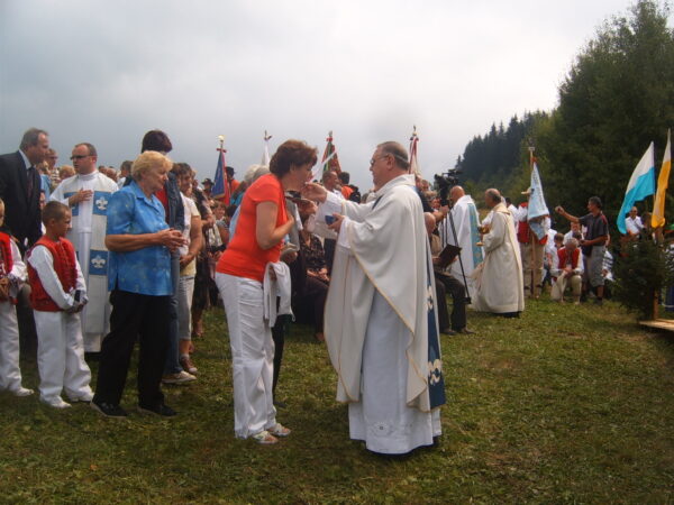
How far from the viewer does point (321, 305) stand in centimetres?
807

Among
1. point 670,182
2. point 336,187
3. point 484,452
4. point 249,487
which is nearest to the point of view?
point 249,487

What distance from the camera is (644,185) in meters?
10.8

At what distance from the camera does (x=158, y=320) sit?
15.6ft

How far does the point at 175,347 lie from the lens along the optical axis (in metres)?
5.83

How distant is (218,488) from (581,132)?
31789 millimetres

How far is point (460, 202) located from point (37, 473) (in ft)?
32.4

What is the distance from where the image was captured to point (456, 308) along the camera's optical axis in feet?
29.2

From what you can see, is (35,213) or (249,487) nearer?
(249,487)

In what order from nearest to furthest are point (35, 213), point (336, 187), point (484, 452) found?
point (484, 452) → point (35, 213) → point (336, 187)

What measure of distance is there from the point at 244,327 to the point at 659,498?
2.86m

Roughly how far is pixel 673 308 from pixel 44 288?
11365mm

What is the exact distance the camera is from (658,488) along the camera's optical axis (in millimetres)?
3896

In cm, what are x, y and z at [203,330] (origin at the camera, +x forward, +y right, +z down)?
(805, -177, 104)

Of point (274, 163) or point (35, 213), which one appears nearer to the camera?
point (274, 163)

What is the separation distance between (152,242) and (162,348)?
91cm

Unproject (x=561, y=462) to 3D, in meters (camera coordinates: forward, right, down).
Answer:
(4.28, 1.58, 1.49)

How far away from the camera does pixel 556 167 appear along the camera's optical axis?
32.2 m

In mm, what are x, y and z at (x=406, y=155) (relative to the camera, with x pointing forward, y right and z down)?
(4590, 523, -735)

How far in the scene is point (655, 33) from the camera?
30.5m

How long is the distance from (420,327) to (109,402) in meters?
2.50

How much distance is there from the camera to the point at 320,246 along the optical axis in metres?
8.53

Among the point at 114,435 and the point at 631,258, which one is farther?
the point at 631,258
